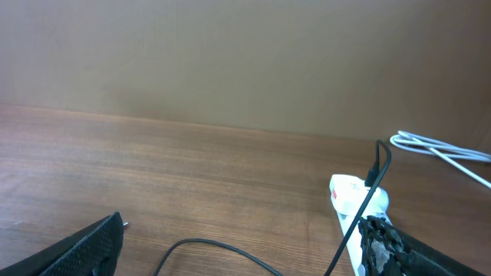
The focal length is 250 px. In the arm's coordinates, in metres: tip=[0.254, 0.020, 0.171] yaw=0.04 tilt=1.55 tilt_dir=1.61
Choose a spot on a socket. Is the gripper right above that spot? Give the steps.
Socket: at (352, 194)
Where the gripper would land: below the image
Error right in the image ≈ 0.154 m
Error up in the image ≈ 0.196 m
Image right, in the arm's axes = (cos(yaw), sin(yaw)) = (cos(0.04), sin(0.04)) = (0.999, 0.040)
Image up, in the arm's axes = (-sin(yaw), cos(yaw)) = (-0.040, 0.999)
Move = error right × image right + error up × image up = 0.154 × (0.999, 0.040) + 0.196 × (-0.040, 0.999) = (0.146, 0.202) m
Goal = tip + move = (0.254, 0.020) + (0.146, 0.202) = (0.400, 0.222) m
Length of the move = √(0.146² + 0.202²) = 0.249 m
Lined up (within 0.02 m)? 0.249 ≥ 0.02, so no
